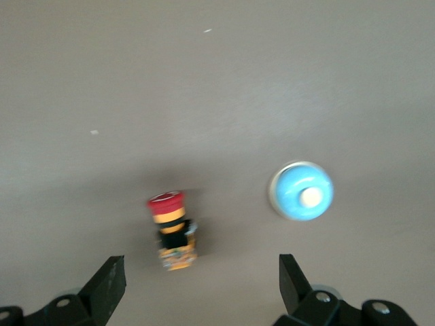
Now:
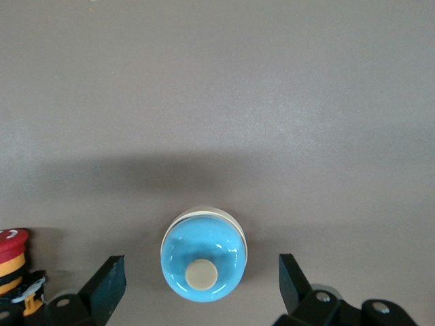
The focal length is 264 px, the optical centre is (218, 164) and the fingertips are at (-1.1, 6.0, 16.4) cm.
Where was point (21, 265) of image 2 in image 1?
[181, 214]
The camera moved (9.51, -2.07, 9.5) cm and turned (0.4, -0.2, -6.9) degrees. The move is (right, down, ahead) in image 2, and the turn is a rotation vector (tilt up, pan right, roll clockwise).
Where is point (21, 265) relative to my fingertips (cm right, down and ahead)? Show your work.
Match in image 1: (181, 214)
Lens distortion: small
Without the rotation = (181, 214) rotated by (-0.4, 0.2, 6.9) degrees = (176, 211)
Disparity in x = 176 - 21 = 155 px
Pixels from centre = 176 - 218 = -42 px
Depth = (focal length · move right - pixels from centre · move ahead) / disparity = (264 · 9.51 - (-42) · 9.5) / 155 = (2510.64 - (-399)) / 155 = 2909.64 / 155 = 18.8 cm
Right of the camera ≈ -14.3 cm
Down from the camera ≈ 7.3 cm
Offset = (right, down, depth) - fingertips = (-14.3, 7.3, 18.8) - (-1.1, 6.0, 16.4) = (-13.2, 1.3, 2.4) cm
Is that point where the fingertips would close? no
